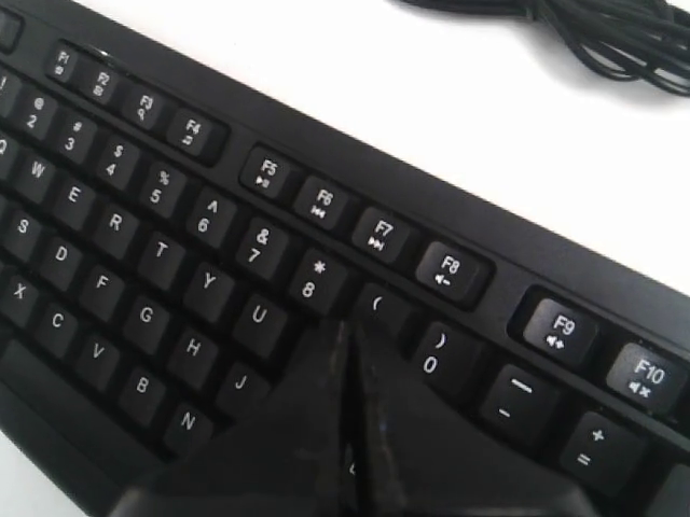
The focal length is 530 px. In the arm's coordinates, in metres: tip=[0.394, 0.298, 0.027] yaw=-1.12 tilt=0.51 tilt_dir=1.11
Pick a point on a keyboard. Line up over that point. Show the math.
Keyboard: at (188, 221)
Going straight down, the gripper lands at: (371, 370)
Offset right in the image ≈ -0.058 m
Offset up in the image ≈ 0.039 m
Image right, in the arm's axes = (cos(yaw), sin(yaw)) = (cos(-1.12), sin(-1.12)) = (0.436, -0.900)
Image up, in the arm's axes = (-sin(yaw), cos(yaw)) = (0.900, 0.436)
Move = offset right × image right + offset up × image up = -0.058 × (0.436, -0.900) + 0.039 × (0.900, 0.436) = (0.010, 0.069) m
Goal = tip + move = (0.394, 0.298) + (0.010, 0.069) = (0.404, 0.367) m
Length of the move = √(0.010² + 0.069²) = 0.070 m
Already lined up (within 0.02 m)? 0.070 ≥ 0.02, so no
